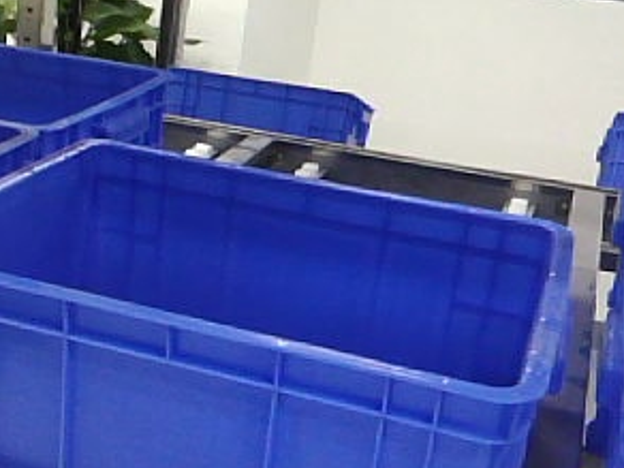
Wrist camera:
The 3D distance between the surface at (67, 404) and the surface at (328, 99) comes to 42.4 in.
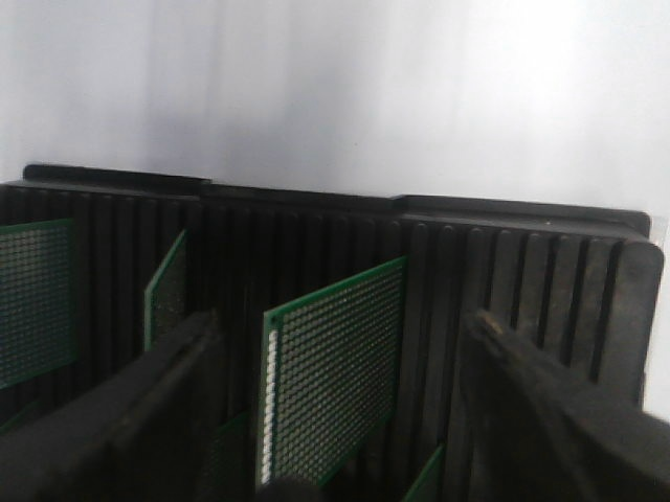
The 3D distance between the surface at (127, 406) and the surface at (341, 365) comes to 3.5 in.
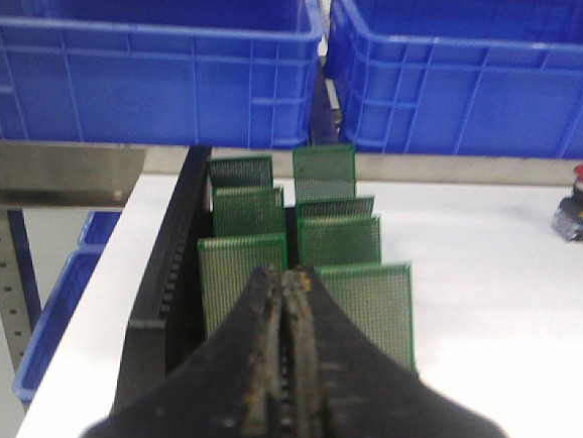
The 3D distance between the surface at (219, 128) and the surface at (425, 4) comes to 17.2 in.
